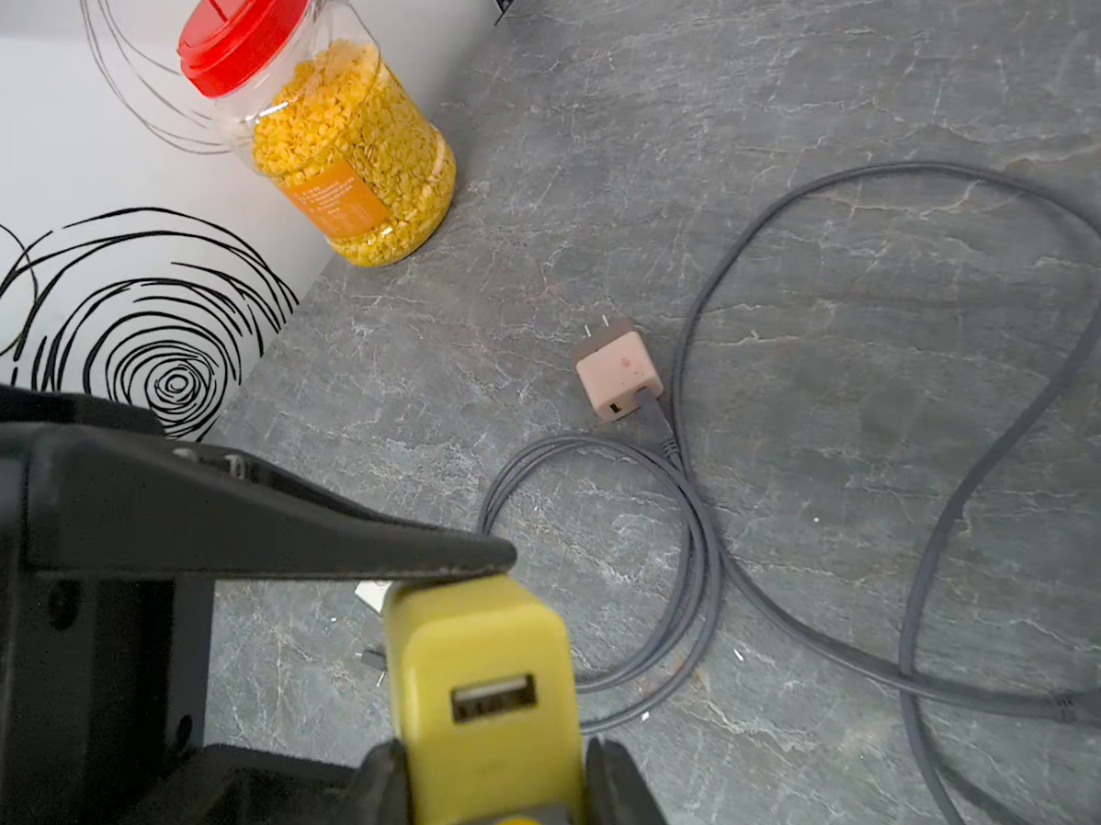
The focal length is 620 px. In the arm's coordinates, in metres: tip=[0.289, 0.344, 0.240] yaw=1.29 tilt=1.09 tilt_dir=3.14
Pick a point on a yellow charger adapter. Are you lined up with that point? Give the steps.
Yellow charger adapter: at (483, 686)
Going straight down, the gripper lands at: (500, 775)
Error right in the picture: about 0.005 m, ignoring height (the point only appears left of the landing spot because of the viewpoint)
Error up in the picture: about 0.010 m
Picture right, in the arm's axes = (cos(yaw), sin(yaw)) = (cos(1.29), sin(1.29)) = (0.277, 0.961)
Picture up, in the arm's axes = (-sin(yaw), cos(yaw)) = (-0.961, 0.277)
Move = error right * picture right + error up * picture up = 0.005 * (0.277, 0.961) + 0.010 * (-0.961, 0.277) = (-0.008, 0.008) m
New position = tip + move = (0.289, 0.344) + (-0.008, 0.008) = (0.281, 0.352) m
Length of the move = sqrt((-0.008)^2 + 0.008^2) = 0.011 m
Lined up (within 0.02 m)? 0.011 < 0.02, so yes
